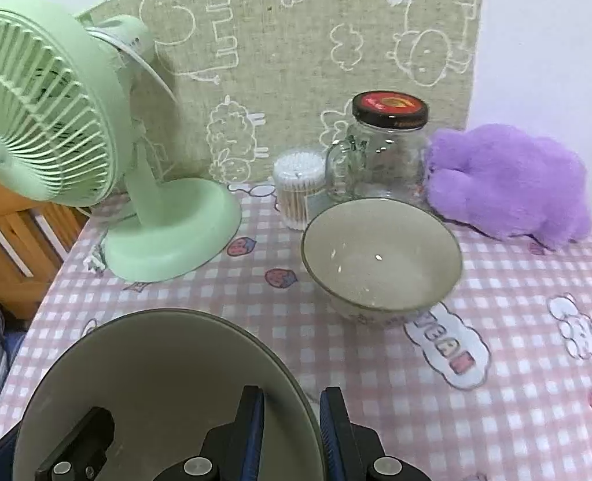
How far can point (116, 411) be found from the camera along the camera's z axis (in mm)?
120

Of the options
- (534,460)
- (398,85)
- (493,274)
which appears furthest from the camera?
(398,85)

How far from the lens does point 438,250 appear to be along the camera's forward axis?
281mm

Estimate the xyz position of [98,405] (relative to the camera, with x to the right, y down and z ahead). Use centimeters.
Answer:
(-8.1, 6.4, 11.8)

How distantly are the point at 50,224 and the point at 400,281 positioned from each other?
0.546 m

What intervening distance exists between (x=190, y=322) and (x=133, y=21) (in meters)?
0.328

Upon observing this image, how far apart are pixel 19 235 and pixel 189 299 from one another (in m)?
0.475

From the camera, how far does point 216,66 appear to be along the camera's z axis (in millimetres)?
374

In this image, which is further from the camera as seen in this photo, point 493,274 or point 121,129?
point 493,274

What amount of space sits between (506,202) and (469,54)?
0.567 feet

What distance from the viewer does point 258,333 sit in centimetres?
30.2

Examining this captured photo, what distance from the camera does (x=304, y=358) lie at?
28.1cm

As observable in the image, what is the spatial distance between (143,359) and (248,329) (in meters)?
0.186

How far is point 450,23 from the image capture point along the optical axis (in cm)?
31.2

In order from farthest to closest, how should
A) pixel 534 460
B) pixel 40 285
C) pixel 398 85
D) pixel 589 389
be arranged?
pixel 40 285, pixel 398 85, pixel 589 389, pixel 534 460

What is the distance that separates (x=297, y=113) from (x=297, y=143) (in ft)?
0.136

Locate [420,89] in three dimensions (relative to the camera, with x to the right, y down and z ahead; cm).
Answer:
(14.2, -18.1, 37.3)

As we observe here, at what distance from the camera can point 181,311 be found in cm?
12.2

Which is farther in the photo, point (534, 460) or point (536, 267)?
point (536, 267)

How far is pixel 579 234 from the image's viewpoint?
1.113ft

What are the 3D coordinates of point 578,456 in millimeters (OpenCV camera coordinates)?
(240, 162, 183)

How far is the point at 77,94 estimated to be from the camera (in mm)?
181

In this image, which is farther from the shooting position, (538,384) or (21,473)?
(538,384)
